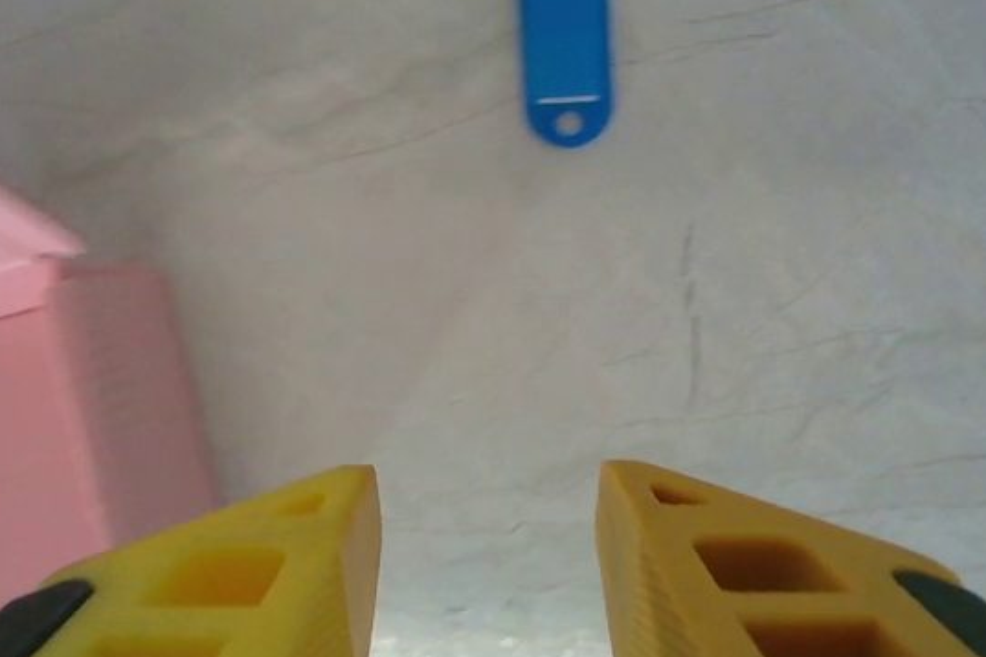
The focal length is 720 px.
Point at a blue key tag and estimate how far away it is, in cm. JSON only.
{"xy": [566, 50], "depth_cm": 17.8}
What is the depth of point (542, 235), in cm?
18.2
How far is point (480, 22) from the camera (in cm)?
18.3
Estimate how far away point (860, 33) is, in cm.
17.4
